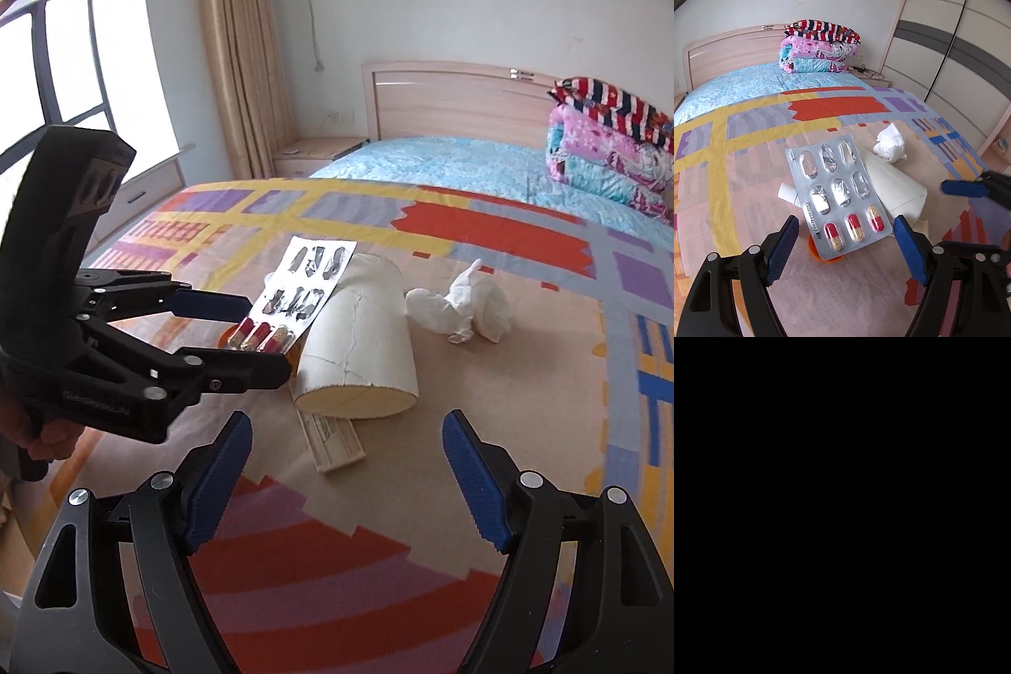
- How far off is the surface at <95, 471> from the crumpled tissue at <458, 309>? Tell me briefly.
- Estimated: 0.246 meters.
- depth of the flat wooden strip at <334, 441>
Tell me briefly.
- Approximately 0.149 meters.
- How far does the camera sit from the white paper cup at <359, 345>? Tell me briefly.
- It's roughly 0.146 meters from the lens.
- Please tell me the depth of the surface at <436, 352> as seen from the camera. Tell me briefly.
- 0.173 meters or so.
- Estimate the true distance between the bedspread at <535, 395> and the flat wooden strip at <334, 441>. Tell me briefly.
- The distance is about 0.108 meters.
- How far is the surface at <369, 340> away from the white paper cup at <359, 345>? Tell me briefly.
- It's about 0.005 meters.
